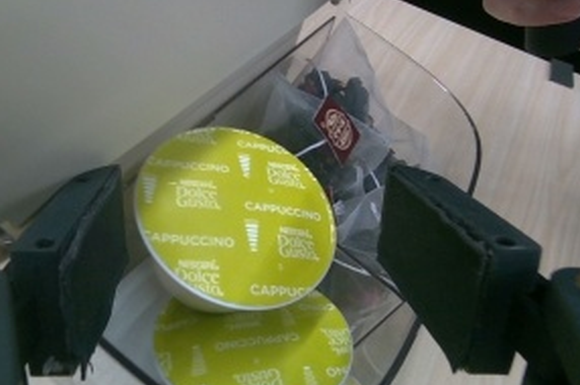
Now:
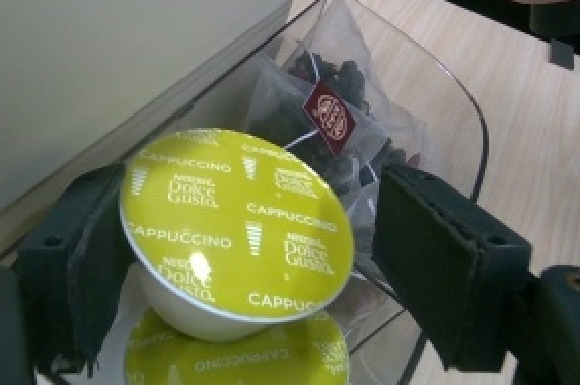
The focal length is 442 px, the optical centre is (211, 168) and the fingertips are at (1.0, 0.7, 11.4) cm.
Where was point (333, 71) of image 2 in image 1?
[340, 88]
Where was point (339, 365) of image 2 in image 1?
[344, 348]
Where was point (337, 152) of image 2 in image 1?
[343, 161]
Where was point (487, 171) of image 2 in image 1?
[484, 182]
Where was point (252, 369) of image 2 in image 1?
[266, 350]
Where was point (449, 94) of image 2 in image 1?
[449, 110]
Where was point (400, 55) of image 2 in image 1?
[403, 74]
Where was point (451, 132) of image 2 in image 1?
[450, 146]
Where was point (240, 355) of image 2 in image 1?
[255, 338]
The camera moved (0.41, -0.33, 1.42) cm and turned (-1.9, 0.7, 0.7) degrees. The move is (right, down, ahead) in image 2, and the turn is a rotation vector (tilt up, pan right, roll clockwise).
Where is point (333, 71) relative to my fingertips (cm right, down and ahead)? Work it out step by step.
In image 1: (340, 88)
Lens distortion: small
With the camera's turn undone = (340, 88) rotated by (1.9, -0.7, -0.7) degrees = (334, 72)
Parallax in x = 334 − 333 = 1 px, too small to triangulate
Depth by eye ≈ 16.4 cm
Right of the camera = (x − centre x) × depth ÷ focal length = (333 − 211) × 16.4 ÷ 442 = 4.5 cm
Down from the camera = (y − centre y) × depth ÷ focal length = (71 − 168) × 16.4 ÷ 442 = -3.6 cm
From the fingertips = (right, down, depth) − fingertips = (4.5, -3.6, 16.4) − (1.0, 0.7, 11.4) = (3.5, -4.3, 5.0) cm
Would closing now pinch that exact spot? no
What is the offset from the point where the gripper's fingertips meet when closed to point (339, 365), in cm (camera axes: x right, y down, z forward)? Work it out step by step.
In image 1: (344, 348)
Lens distortion: small
With the camera's turn undone = (344, 348) rotated by (1.9, -0.7, -0.7) degrees = (339, 329)
Parallax in y = 329 − 365 = -36 px
Pixels from centre = 329 − 168 = 161 px
Depth = (focal length × move down − pixels from centre × move ahead) ÷ parallax = (442 × (-0.33) − 161 × 1.42) ÷ (-36) = (-145.86 − 228.62) ÷ (-36) = -374.48 ÷ (-36) = 10.4 cm
Right of the camera = (x − centre x) × depth ÷ focal length = (339 − 211) × 10.4 ÷ 442 = 3.0 cm
Down from the camera = (y − centre y) × depth ÷ focal length = (365 − 168) × 10.4 ÷ 442 = 4.6 cm
From the fingertips = (right, down, depth) − fingertips = (3.0, 4.6, 10.4) − (1.0, 0.7, 11.4) = (2.0, 3.9, -1.0) cm
Would closing now pinch that exact spot? no
